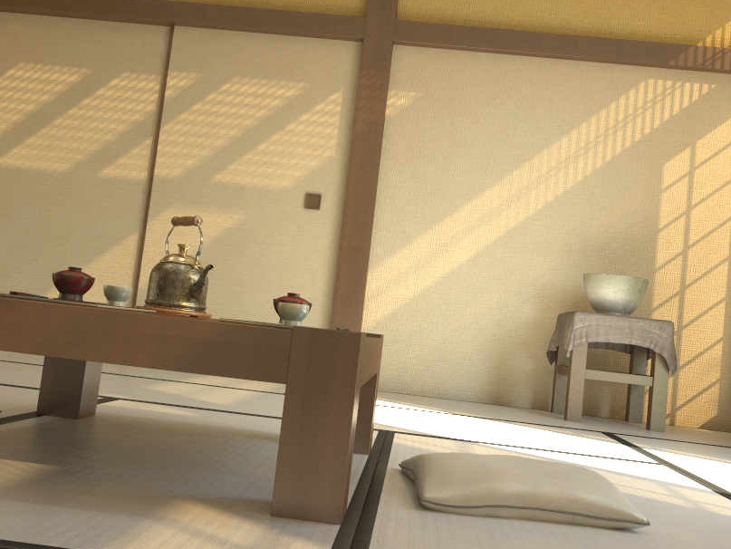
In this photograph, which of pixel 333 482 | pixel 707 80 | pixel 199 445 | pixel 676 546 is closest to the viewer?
pixel 333 482

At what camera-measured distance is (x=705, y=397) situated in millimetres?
4900

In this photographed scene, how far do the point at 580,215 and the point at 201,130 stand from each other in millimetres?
2496

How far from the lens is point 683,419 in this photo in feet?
16.1

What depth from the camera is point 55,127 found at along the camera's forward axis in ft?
17.5

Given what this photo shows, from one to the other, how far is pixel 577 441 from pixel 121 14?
13.0 ft

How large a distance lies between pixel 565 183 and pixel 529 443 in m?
2.41

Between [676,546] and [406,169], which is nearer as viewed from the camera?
[676,546]

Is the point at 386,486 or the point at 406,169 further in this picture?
the point at 406,169

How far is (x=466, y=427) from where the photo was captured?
3.41 metres

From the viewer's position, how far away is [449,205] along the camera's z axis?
509cm

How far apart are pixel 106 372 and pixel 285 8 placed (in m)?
2.66

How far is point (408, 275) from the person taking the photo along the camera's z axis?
507 cm

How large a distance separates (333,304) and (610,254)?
5.77 feet

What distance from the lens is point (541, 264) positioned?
16.5ft

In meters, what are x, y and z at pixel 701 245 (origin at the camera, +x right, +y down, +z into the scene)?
(2.09, -0.18, 4.97)

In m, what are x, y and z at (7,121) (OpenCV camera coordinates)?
(-2.39, -1.02, 5.35)

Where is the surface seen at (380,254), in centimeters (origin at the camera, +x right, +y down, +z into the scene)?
(10, -13, 510)

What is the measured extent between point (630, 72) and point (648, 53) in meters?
0.15

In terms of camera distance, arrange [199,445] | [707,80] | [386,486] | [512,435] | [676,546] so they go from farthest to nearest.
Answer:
1. [707,80]
2. [512,435]
3. [199,445]
4. [386,486]
5. [676,546]

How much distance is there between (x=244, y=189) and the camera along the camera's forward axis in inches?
204

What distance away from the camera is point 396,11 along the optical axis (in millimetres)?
5142

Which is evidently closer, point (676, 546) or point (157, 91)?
point (676, 546)
